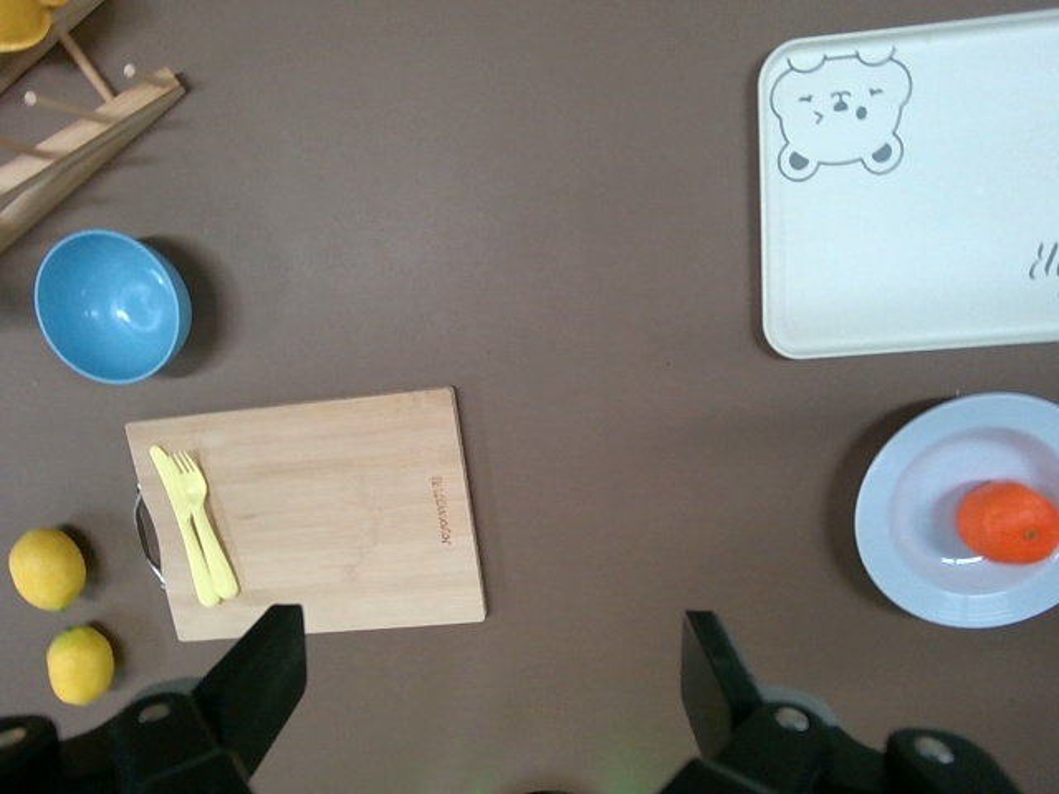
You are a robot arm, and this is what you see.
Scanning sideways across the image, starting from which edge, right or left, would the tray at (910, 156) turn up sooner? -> right
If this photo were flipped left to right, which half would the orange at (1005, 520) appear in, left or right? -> left
